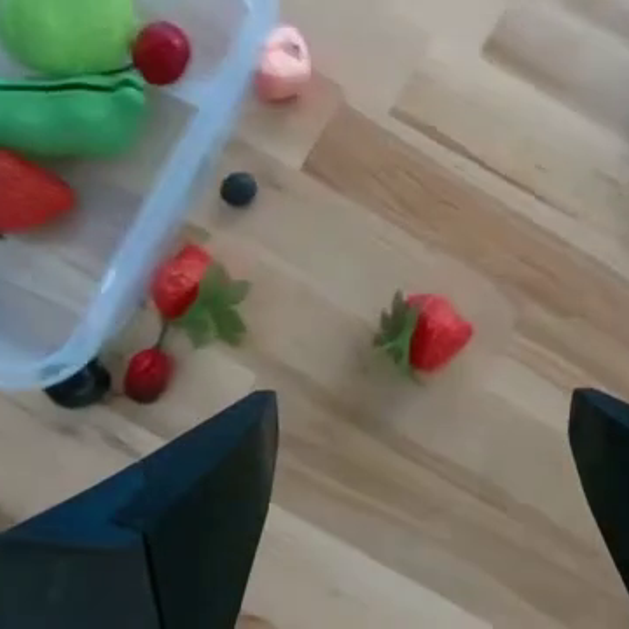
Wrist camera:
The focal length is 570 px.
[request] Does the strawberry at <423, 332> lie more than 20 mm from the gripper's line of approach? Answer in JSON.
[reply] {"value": true}
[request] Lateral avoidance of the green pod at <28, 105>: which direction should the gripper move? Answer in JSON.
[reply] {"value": "right"}
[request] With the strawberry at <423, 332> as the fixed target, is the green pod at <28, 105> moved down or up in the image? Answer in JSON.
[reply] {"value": "down"}
